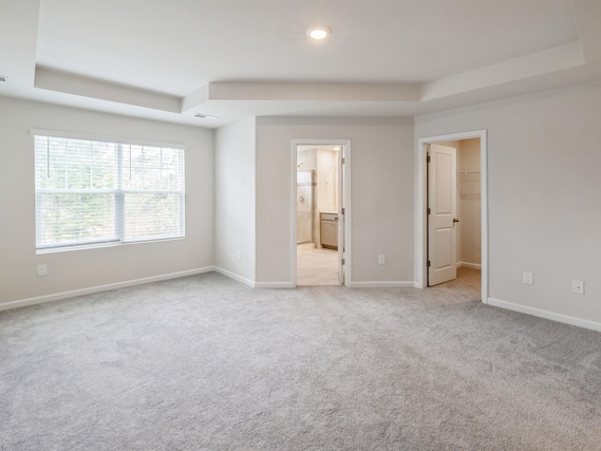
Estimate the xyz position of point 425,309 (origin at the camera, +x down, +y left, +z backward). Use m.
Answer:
(0.98, -1.45, -3.90)

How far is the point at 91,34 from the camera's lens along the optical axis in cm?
275

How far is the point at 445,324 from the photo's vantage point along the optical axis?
3.45 meters

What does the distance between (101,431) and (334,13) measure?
10.0 ft

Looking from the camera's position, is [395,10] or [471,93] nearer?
[395,10]

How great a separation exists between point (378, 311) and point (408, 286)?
1.17m

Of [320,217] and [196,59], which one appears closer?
[196,59]

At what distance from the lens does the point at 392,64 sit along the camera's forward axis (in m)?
3.35

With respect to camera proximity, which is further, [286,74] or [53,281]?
[53,281]

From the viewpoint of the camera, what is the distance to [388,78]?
3.74 m

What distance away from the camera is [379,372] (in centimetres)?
252

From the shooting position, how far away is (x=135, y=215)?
5.13 m

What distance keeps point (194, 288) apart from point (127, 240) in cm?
126

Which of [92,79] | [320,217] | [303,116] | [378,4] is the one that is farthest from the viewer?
[320,217]

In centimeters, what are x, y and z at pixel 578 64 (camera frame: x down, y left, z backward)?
(-137, -237, -286)

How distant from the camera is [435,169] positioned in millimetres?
4902

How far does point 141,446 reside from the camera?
5.89 feet

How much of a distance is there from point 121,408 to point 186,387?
1.31 ft

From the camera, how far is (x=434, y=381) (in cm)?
238

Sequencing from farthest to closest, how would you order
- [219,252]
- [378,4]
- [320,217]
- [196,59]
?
1. [320,217]
2. [219,252]
3. [196,59]
4. [378,4]

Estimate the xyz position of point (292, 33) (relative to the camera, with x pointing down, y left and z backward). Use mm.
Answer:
(-1548, 67, -2714)

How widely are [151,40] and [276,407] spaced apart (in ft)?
9.91

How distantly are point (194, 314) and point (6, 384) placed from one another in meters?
1.69
